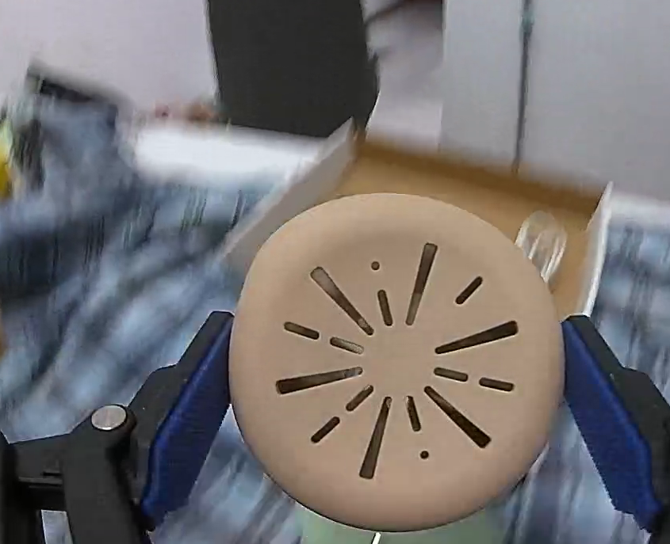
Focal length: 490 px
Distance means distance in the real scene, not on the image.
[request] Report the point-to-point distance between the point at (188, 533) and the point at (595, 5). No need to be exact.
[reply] Best guess: 134 centimetres.
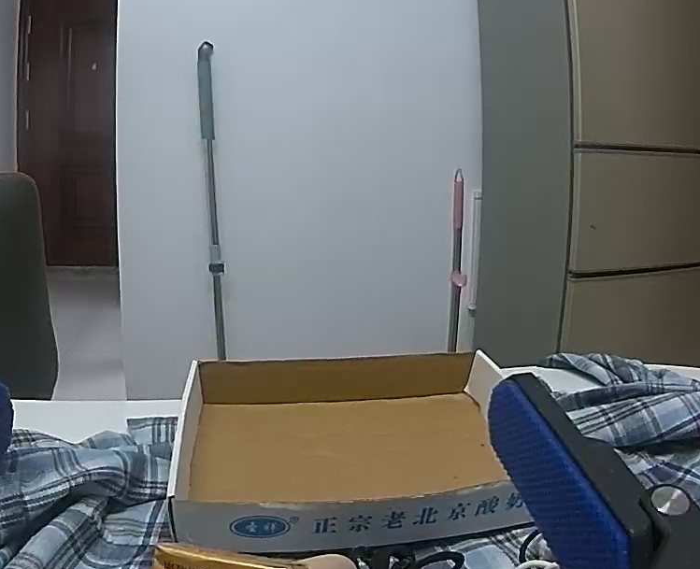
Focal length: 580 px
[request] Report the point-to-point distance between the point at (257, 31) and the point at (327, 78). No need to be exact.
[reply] Best guess: 21 centimetres.
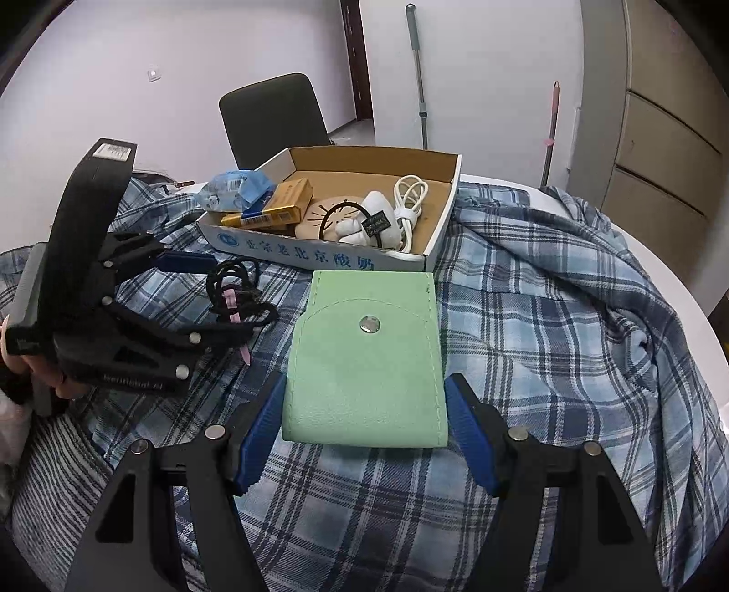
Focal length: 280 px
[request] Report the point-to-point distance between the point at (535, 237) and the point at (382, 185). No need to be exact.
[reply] Best guess: 18 centimetres.
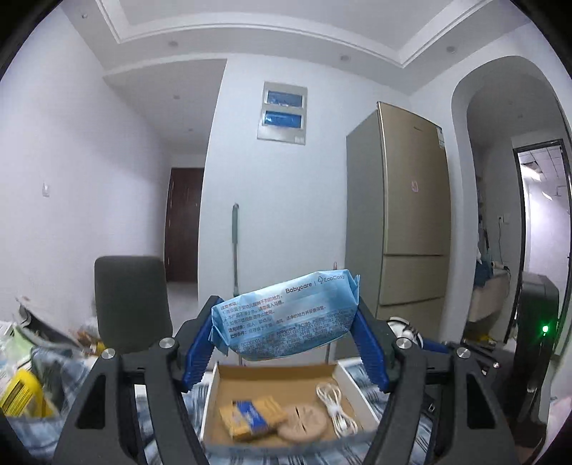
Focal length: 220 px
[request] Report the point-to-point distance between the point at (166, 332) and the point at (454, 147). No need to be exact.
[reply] Best guess: 221 centimetres.
